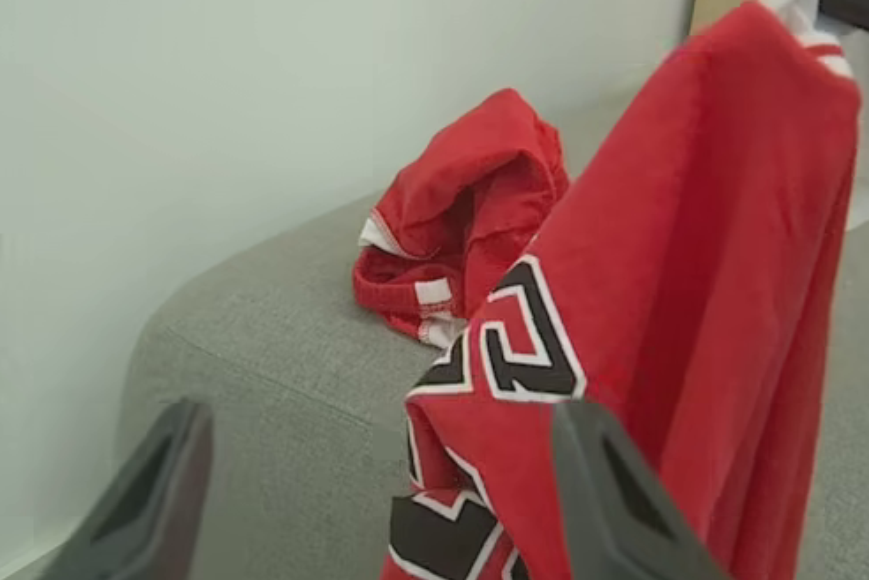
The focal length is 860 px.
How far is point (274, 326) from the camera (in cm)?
54.8
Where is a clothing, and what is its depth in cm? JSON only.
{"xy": [463, 207], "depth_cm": 49.8}
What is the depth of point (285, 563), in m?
0.530
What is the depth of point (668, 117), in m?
0.207
